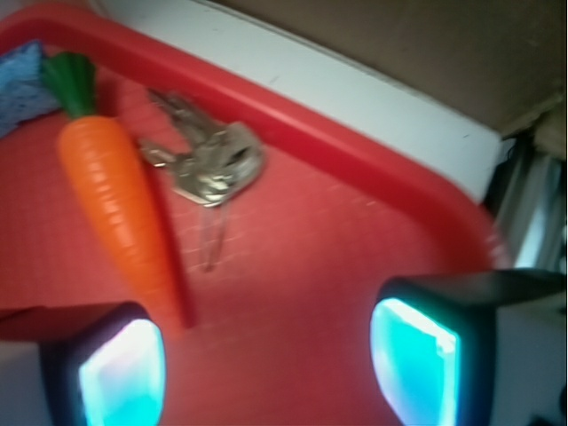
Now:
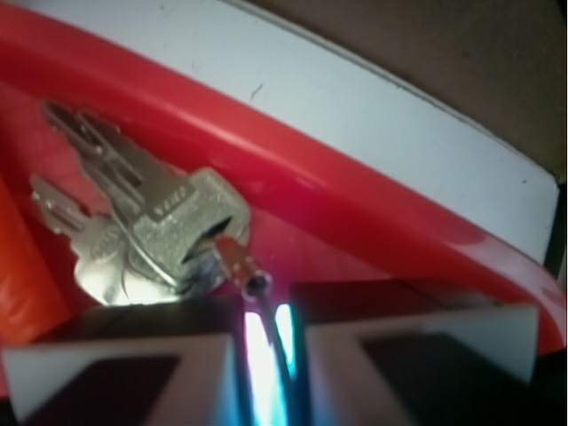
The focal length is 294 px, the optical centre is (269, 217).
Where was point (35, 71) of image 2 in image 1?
[146, 69]
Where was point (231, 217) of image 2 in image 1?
[250, 146]
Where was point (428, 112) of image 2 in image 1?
[389, 89]
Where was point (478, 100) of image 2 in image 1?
[423, 79]
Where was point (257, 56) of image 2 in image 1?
[273, 58]
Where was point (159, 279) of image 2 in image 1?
[210, 177]
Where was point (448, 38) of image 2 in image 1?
[391, 38]
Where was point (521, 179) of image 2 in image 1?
[464, 135]
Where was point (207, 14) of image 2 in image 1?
[242, 33]
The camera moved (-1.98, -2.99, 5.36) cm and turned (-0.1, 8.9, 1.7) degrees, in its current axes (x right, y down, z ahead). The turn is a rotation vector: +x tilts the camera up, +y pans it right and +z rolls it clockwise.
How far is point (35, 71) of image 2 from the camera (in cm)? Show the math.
Same point in image 1: (146, 69)
Lens distortion: too large to triangulate
Estimated depth ~ 6.8 cm
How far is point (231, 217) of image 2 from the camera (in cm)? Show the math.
Same point in image 1: (250, 146)
Lens distortion: small
Corrected for the turn = (250, 146) rotated by (0.1, -8.9, -1.7) degrees = (201, 145)
Shift in y = 145 - 217 = -72 px
Pixels from centre = 145 - 217 = -72 px
Depth = (focal length * move down - pixels from centre * move ahead) / shift = (294 * (-2.99) - (-72) * 5.36) / (-72) = (-879.06 - (-385.92)) / (-72) = -493.14 / (-72) = 6.8 cm
